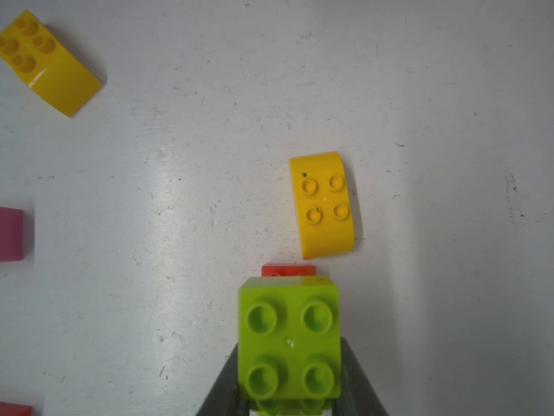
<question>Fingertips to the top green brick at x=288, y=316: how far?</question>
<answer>The top green brick at x=288, y=316 is 1.2 in away.</answer>
